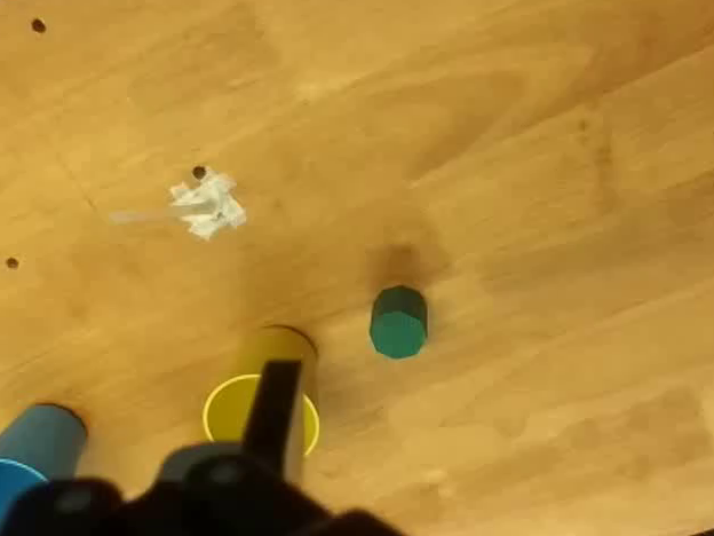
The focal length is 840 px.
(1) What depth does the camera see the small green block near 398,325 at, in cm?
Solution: 56.2 cm
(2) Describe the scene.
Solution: A wooden surface with a few small dark holes is seen from above. A yellow cup, a blue cup and a green block stand on it, and some whitish tape is stuck near one of the holes. Part of a dark gripper shows at the bottom edge.
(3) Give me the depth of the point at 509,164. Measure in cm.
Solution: 55.0 cm
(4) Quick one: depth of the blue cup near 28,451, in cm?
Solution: 59.8 cm
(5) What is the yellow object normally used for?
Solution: It looks like a cup, which is normally used for holding drinks.
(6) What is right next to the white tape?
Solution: A small dark hole
